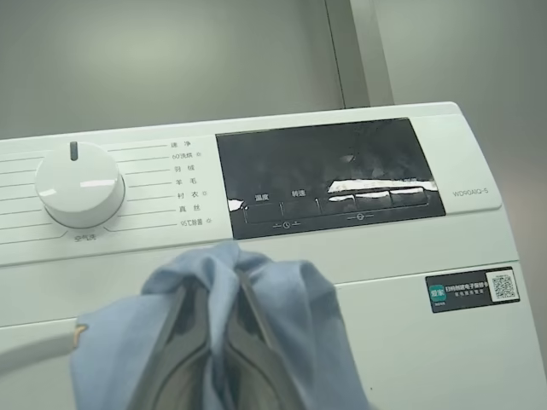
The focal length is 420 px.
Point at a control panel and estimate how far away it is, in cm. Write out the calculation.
Location: (333, 176)
Edges: (224, 187), (429, 165)
Span in the image = √((429 - 224)² + (187 - 165)²) = 206 px
Physical span ≈ 15.8 cm
Depth = focal length · physical span / span in the image = 420 · 15.8 / 206 = 32.2 cm
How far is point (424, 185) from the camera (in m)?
0.312
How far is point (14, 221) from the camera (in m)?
0.270
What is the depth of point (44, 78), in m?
1.242
